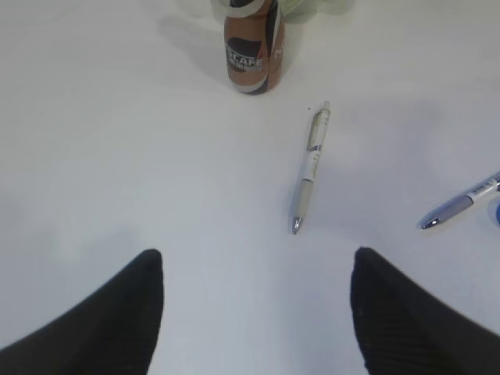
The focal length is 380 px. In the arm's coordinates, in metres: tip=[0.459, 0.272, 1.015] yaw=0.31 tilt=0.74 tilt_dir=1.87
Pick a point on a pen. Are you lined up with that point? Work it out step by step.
Pen: pixel (320, 123)
Where the gripper would land if lowered straight down: (248, 308)
Error right in the image ≈ 0.072 m
Error up in the image ≈ 0.181 m
Image right, in the arm's axes = (cos(yaw), sin(yaw)) = (cos(0.31), sin(0.31)) = (0.952, 0.305)
Image up, in the arm's axes = (-sin(yaw), cos(yaw)) = (-0.305, 0.952)
Move = error right × image right + error up × image up = 0.072 × (0.952, 0.305) + 0.181 × (-0.305, 0.952) = (0.013, 0.194) m
Goal = tip + move = (0.459, 0.272) + (0.013, 0.194) = (0.472, 0.466) m
Distance to move = √(0.013² + 0.194²) = 0.194 m
Lined up (within 0.02 m)? 0.194 ≥ 0.02, so no
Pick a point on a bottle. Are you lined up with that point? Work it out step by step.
Bottle: pixel (254, 27)
Where the gripper would land if lowered straight down: (248, 308)
Error right in the image ≈ 0.000 m
Error up in the image ≈ 0.222 m
Image right, in the arm's axes = (cos(yaw), sin(yaw)) = (cos(0.31), sin(0.31)) = (0.952, 0.305)
Image up, in the arm's axes = (-sin(yaw), cos(yaw)) = (-0.305, 0.952)
Move = error right × image right + error up × image up = 0.000 × (0.952, 0.305) + 0.222 × (-0.305, 0.952) = (-0.068, 0.211) m
Goal = tip + move = (0.459, 0.272) + (-0.068, 0.211) = (0.391, 0.483) m
Distance to move = √((-0.068)² + 0.211²) = 0.222 m
Lined up (within 0.02 m)? 0.222 ≥ 0.02, so no
